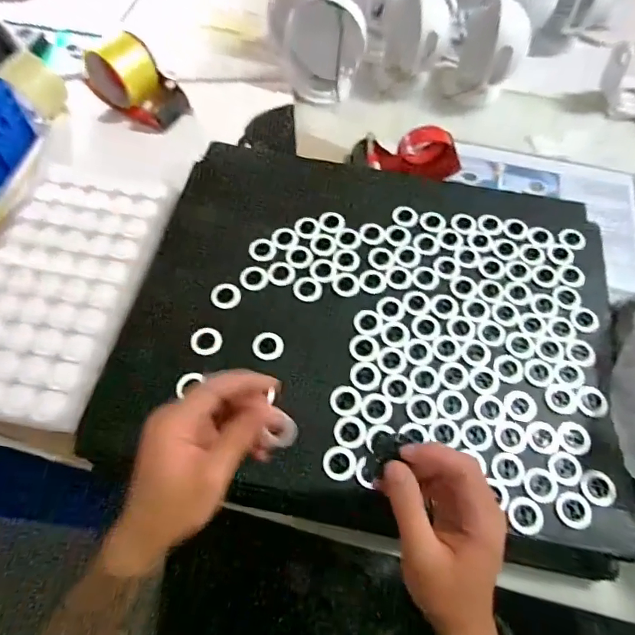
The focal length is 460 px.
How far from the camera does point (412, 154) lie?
0.62 metres

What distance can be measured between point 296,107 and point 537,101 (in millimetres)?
394

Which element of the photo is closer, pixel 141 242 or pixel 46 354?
pixel 46 354

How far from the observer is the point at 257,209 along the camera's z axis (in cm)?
54.9

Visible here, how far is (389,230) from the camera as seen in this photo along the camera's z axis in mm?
522

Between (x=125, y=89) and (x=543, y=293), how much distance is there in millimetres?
602

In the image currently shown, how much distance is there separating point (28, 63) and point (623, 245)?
33.89 inches

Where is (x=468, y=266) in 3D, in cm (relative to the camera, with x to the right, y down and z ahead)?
(16.7, -5.6, 50.6)

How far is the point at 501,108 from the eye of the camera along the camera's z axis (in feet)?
2.38

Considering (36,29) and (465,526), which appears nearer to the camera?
(465,526)

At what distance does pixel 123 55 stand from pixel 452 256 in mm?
526

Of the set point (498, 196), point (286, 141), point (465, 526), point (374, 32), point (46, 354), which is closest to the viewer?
point (465, 526)

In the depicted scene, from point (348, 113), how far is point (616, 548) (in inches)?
24.88

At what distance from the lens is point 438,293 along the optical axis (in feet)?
1.60

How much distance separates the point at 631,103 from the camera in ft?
2.46

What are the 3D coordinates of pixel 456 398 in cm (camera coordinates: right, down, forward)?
(13.1, 7.7, 43.2)

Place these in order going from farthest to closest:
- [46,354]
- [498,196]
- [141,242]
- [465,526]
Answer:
[498,196]
[141,242]
[46,354]
[465,526]

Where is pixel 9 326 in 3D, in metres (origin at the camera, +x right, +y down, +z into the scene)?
(-0.312, 0.009, 0.465)

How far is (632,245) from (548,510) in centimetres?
40.3

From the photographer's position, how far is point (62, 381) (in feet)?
1.44

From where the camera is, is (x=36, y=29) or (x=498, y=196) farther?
(x=36, y=29)

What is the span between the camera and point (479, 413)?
0.43 meters

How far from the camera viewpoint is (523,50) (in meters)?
0.67
